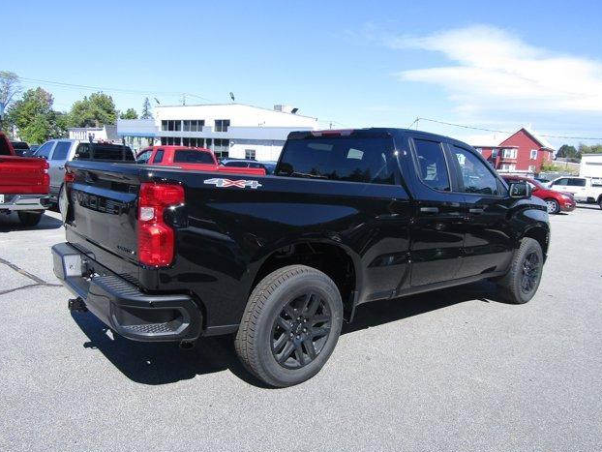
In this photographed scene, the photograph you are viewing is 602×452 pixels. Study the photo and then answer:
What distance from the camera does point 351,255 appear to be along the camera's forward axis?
12.5 feet

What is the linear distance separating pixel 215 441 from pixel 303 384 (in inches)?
37.5

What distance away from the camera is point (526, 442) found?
3024 mm

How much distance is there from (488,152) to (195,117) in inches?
1537

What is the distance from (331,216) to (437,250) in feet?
5.05

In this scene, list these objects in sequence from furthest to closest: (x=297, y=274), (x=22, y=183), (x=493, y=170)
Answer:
(x=22, y=183)
(x=493, y=170)
(x=297, y=274)

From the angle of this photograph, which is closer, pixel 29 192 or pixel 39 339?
pixel 39 339

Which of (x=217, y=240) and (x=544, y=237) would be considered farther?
(x=544, y=237)

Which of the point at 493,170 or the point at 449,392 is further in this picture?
the point at 493,170

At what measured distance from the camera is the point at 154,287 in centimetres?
290

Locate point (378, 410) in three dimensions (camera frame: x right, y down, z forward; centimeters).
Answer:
(53, 126, 330)

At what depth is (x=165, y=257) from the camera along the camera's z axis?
9.45ft

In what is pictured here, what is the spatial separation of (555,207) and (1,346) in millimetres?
24368

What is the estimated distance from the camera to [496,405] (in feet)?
11.4

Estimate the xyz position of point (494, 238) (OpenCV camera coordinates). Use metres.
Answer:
(2.17, 0.14, 5.43)

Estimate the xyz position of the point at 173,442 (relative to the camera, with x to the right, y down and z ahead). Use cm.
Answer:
(-73, 125, 280)

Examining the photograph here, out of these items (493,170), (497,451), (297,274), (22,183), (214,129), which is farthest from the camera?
(214,129)

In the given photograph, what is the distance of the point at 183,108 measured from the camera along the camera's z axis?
6370 cm

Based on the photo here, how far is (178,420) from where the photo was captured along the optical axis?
9.93 feet

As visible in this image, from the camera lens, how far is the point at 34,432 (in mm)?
2810

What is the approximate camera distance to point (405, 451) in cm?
286

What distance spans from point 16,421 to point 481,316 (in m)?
4.63

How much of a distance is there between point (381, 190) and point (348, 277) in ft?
2.56
